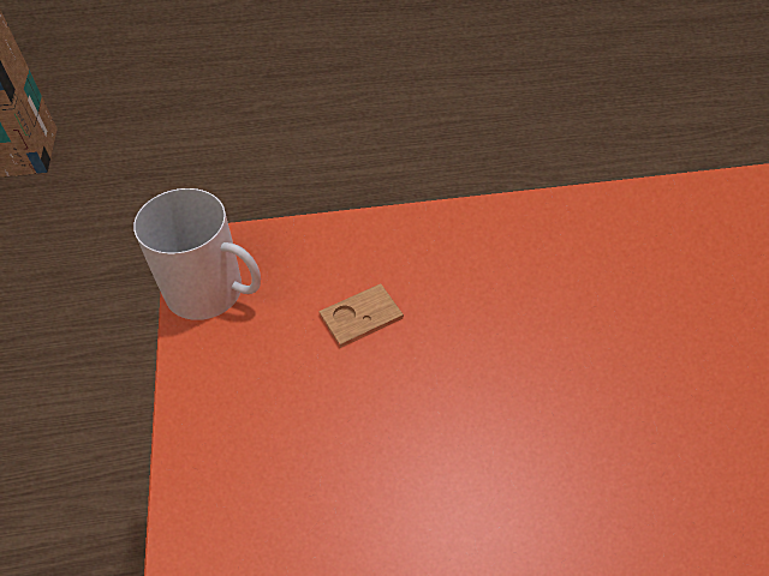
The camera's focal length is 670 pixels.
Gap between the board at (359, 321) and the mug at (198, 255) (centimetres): 7.2
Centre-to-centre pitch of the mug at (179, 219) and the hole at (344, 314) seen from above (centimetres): 17.4
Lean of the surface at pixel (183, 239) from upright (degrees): 1
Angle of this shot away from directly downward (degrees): 38
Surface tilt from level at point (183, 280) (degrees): 89
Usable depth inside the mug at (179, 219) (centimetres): 11.4
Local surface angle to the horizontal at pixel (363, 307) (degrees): 0
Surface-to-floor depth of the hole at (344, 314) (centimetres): 0.6
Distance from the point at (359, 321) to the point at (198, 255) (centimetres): 19.1
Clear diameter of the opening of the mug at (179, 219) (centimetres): 9.1
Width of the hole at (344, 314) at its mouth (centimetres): 2.6
